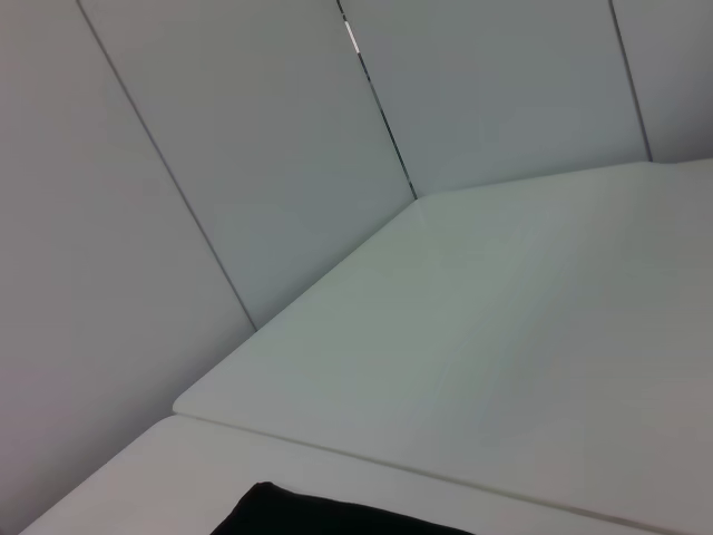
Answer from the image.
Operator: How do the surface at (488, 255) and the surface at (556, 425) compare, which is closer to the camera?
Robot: surface at (556, 425)
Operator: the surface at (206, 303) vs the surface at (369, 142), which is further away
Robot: surface at (369, 142)
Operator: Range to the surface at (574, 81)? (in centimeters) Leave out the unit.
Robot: 93.0
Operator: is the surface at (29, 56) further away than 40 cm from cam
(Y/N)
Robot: Y
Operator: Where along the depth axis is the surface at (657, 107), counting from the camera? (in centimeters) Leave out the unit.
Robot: 88.6
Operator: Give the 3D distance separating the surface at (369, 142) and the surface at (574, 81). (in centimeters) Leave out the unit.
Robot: 34.9
